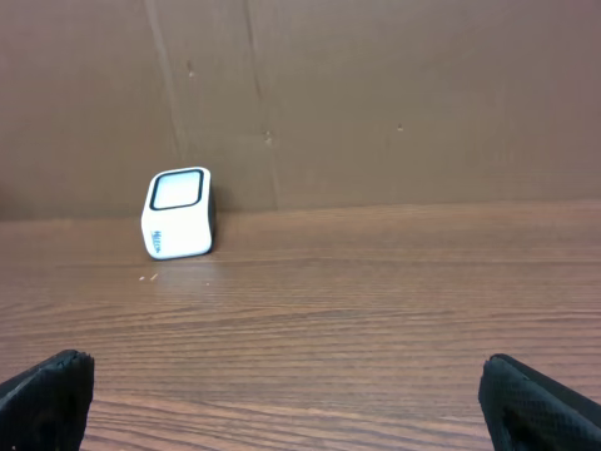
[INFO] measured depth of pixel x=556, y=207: 55.3 cm
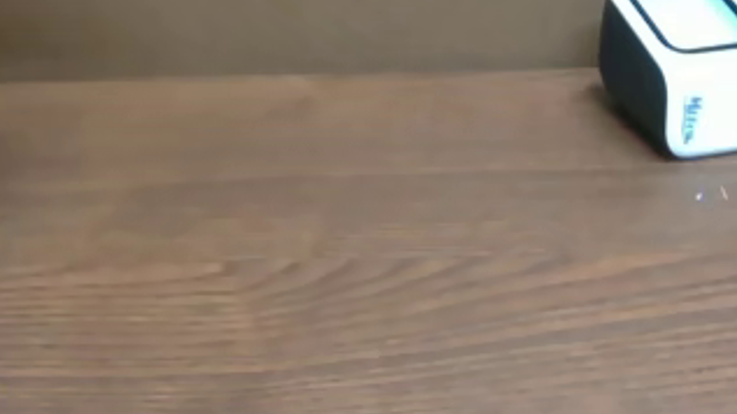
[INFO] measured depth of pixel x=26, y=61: 65.0 cm
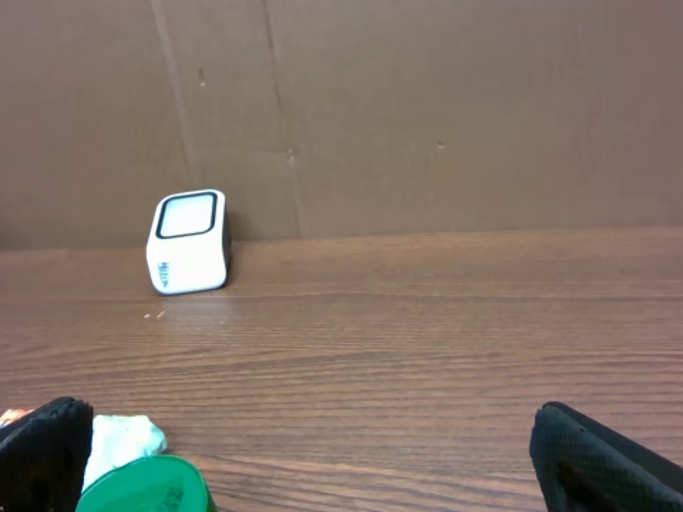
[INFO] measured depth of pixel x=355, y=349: 41.5 cm
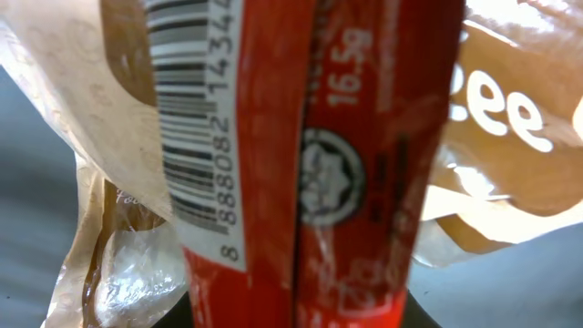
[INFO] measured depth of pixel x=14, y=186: 12.7 cm
